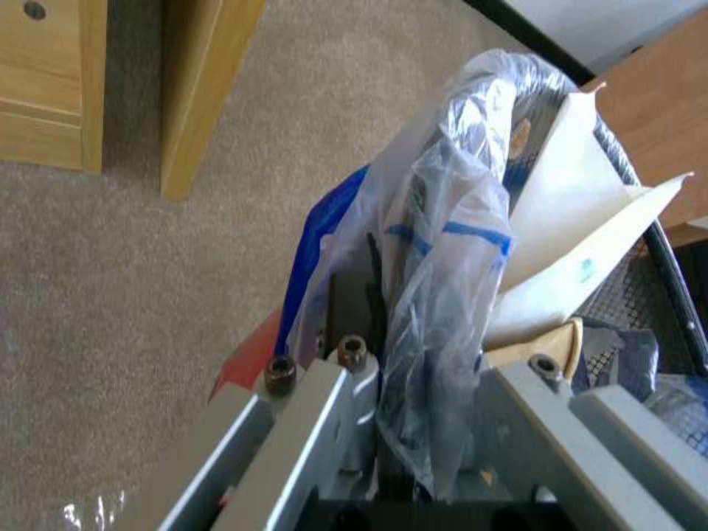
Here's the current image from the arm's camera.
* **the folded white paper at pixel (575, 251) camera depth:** 13.4cm
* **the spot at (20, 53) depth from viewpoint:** 29.4cm
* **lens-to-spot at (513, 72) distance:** 12.4cm
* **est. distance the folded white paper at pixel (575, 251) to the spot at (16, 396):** 44.4cm
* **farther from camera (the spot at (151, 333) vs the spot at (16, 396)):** The spot at (151, 333)
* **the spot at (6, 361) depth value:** 32.4cm
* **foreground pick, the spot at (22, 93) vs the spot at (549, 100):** The spot at (549, 100)
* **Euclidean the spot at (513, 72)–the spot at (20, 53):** 38.1cm
